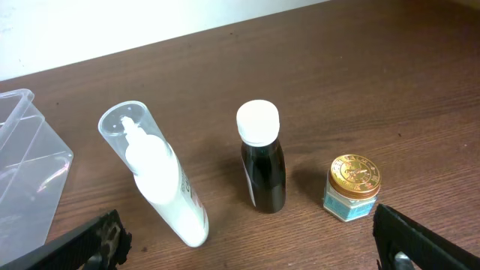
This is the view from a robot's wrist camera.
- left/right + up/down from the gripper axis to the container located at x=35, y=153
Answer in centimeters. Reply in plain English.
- The alignment correction needed for the container located at x=35, y=153 in the gripper's own frame is 23 cm to the left and 6 cm down.
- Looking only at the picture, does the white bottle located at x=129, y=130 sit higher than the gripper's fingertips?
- Yes.
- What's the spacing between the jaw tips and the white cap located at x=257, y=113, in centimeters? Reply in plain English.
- My estimate: 9 cm.
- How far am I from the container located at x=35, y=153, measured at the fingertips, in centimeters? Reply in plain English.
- Something like 28 cm.
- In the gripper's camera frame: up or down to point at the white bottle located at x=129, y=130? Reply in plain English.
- It has to go up to point at the white bottle located at x=129, y=130.
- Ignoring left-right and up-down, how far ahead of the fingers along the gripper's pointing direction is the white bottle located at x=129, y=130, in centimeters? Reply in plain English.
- 6 cm.
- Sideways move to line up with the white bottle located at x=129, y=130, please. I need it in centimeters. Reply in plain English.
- 6 cm to the left or so.
